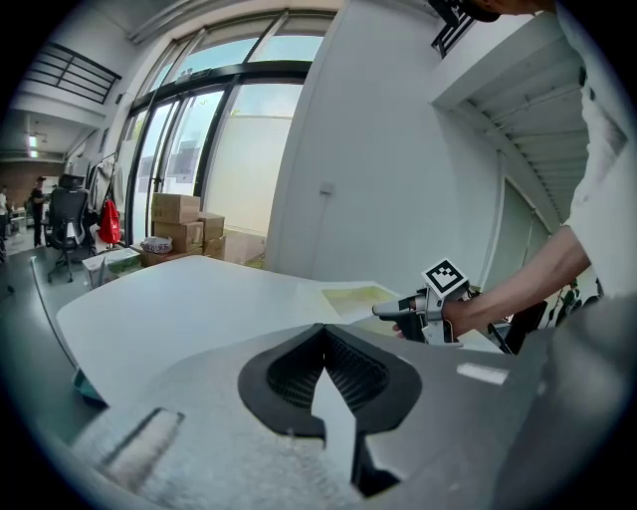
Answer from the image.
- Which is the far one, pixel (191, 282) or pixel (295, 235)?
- Pixel (295, 235).
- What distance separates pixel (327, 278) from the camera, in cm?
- Roughly 118.1 centimetres.
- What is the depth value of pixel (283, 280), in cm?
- Roughly 55.6 centimetres.
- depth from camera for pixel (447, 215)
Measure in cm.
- Roughly 108.1 centimetres.
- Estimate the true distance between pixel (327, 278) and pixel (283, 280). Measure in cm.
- Roughly 66.4 centimetres.
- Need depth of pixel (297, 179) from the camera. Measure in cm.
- Roughly 103.3 centimetres.
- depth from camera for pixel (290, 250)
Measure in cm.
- Roughly 113.4 centimetres.
